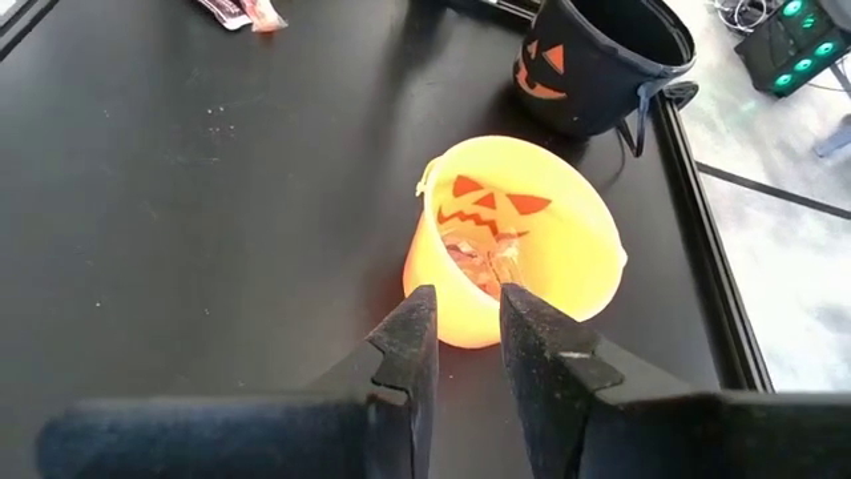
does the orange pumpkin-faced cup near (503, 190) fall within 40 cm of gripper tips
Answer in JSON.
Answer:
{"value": true}
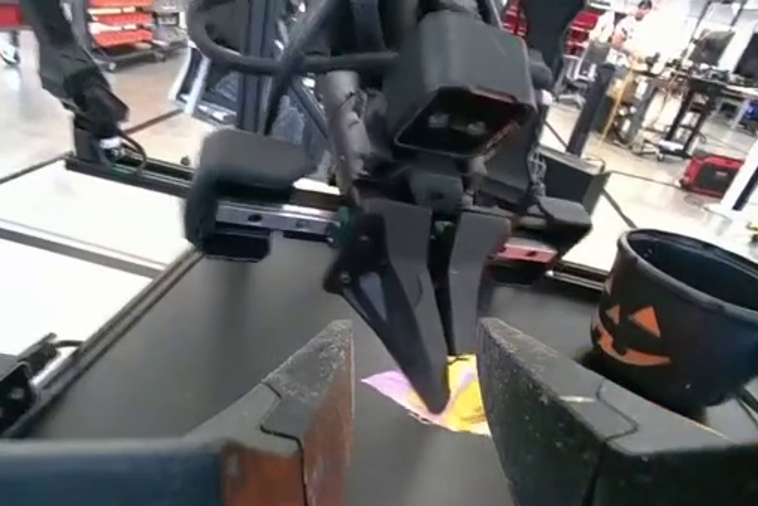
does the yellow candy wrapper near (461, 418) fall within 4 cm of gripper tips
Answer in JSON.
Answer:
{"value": false}
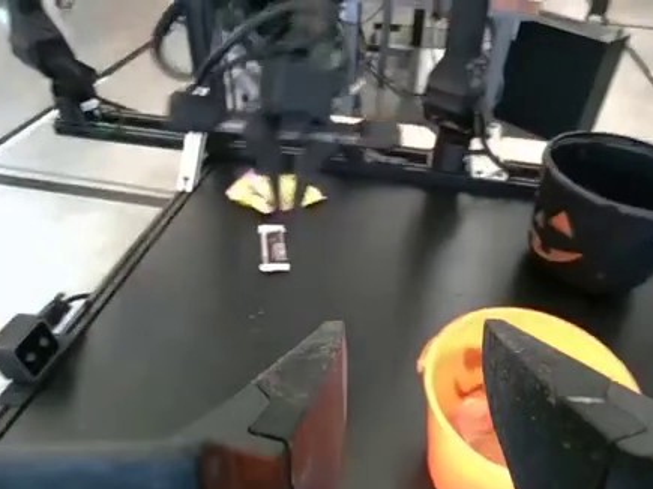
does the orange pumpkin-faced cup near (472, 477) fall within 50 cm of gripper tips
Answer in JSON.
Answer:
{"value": true}
